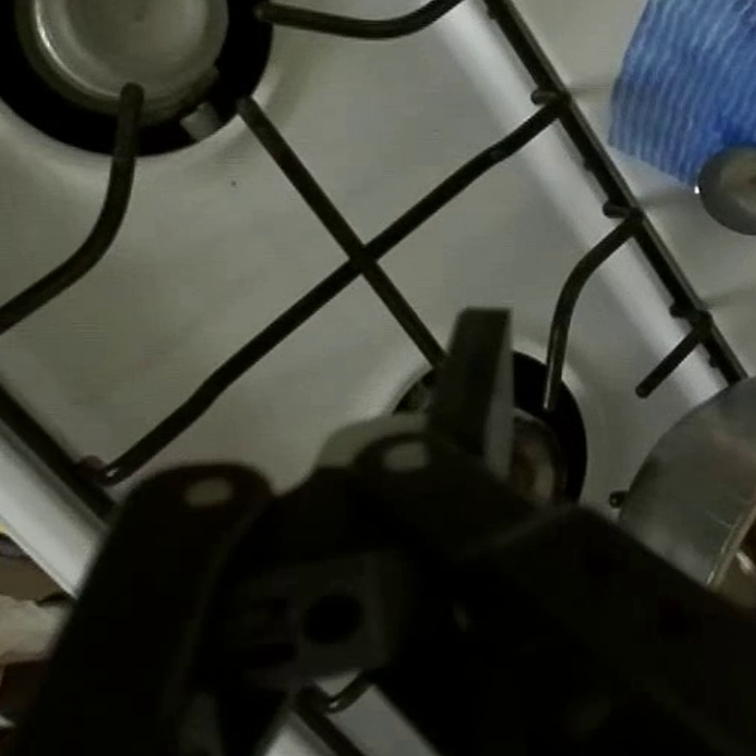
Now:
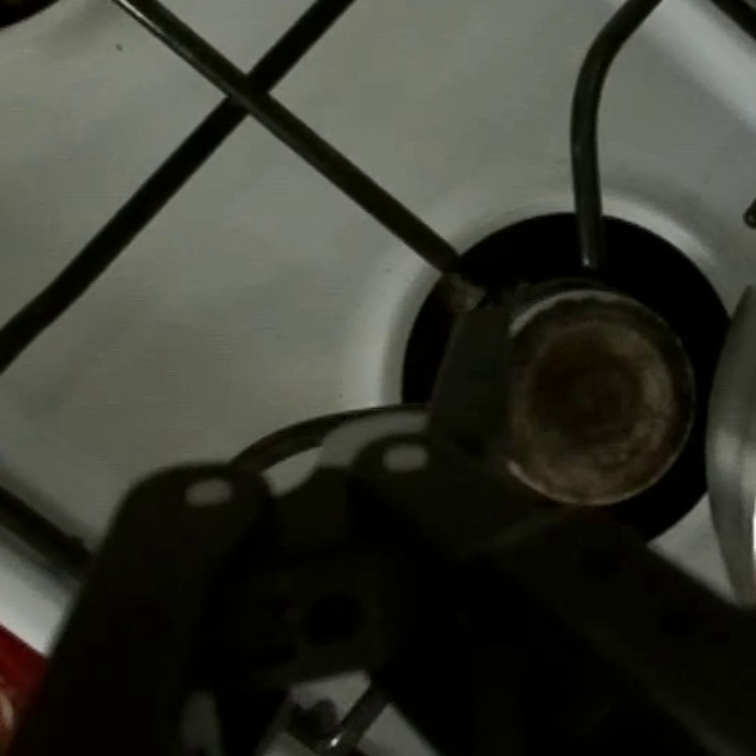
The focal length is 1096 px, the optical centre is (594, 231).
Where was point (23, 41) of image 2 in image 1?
[166, 168]
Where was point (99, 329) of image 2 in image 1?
[178, 391]
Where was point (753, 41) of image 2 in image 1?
[647, 261]
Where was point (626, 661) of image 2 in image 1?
on the gripper
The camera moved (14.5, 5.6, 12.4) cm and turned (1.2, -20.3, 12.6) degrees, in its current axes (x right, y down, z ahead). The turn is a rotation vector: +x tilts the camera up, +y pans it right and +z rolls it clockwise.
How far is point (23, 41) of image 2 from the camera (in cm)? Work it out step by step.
Same point in image 1: (166, 168)
Lens distortion: small
Without the rotation = (166, 168) rotated by (-1.2, 20.3, -12.6) degrees = (571, 242)
Parallax in x = 571 - 23 = 548 px
Pixels from centre = 571 - 594 = -23 px
Depth = (focal length × move right - pixels from centre × move ahead) / parallax = (1096 × 14.5 - (-23) × 12.4) / 548 = (15892 - (-285.2)) / 548 = 16177.2 / 548 = 29.5 cm
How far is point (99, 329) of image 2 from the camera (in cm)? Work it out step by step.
Same point in image 1: (178, 391)
Lens distortion: small
Without the rotation = (178, 391) rotated by (-1.2, 20.3, -12.6) degrees = (625, 445)
Parallax in x = 625 - 99 = 526 px
Pixels from centre = 625 - 594 = 31 px
Depth = (focal length × move right - pixels from centre × move ahead) / parallax = (1096 × 14.5 - 31 × 12.4) / 526 = (15892 - 384.4) / 526 = 15507.6 / 526 = 29.5 cm
